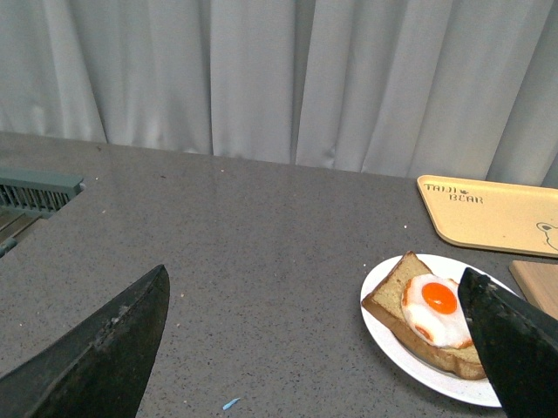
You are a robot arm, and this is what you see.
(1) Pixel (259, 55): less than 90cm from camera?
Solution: Yes.
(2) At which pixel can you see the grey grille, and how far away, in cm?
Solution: (35, 187), 63.8cm
